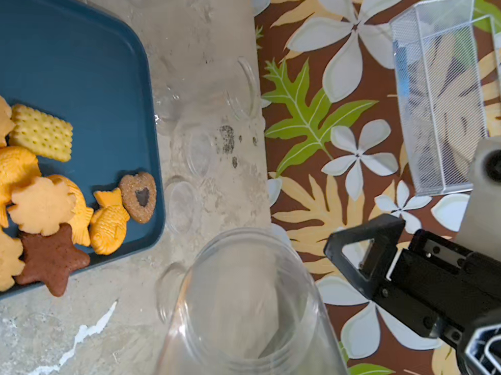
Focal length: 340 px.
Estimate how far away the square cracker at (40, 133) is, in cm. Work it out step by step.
True span: about 3.3 cm
Edges: (34, 153), (48, 114)
Apparent span = sqrt((48 - 34)^2 + (153 - 114)^2) = 41 px
Distance from the camera = focal length * true span / apparent span = 340 * 3.3 / 41 = 27.4 cm
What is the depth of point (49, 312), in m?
0.281
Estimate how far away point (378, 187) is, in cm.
67.7
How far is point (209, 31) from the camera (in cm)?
52.6
